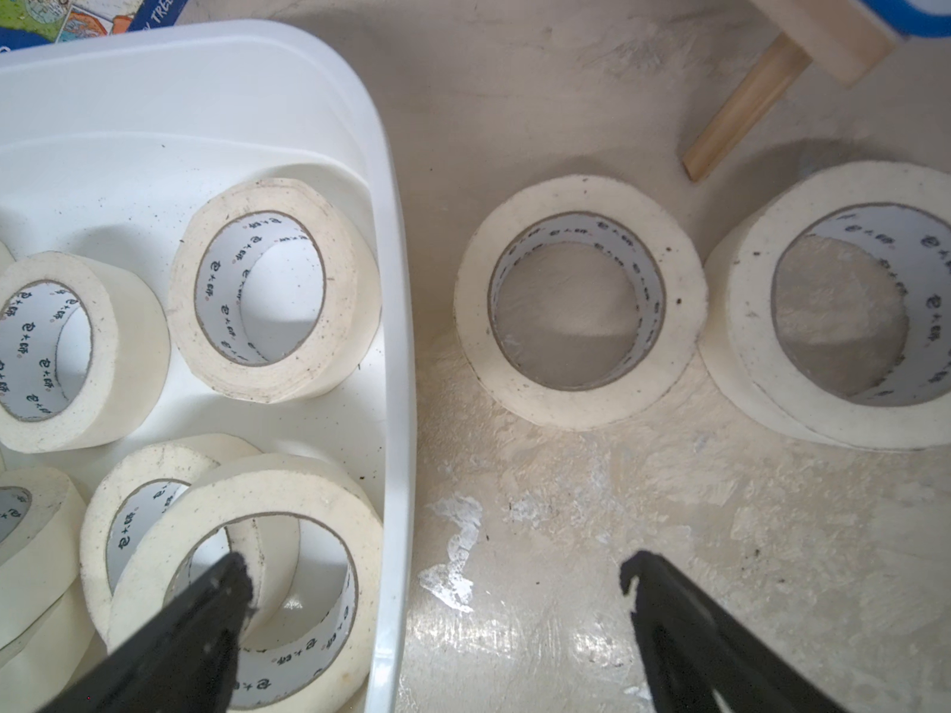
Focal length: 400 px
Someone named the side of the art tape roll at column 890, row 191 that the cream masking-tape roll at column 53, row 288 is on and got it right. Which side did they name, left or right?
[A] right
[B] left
B

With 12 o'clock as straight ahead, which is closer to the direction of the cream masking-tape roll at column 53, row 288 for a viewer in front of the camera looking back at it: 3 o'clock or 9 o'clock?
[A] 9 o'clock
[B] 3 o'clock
B

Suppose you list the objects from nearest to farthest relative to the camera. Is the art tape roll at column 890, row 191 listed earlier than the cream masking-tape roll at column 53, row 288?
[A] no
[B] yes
B

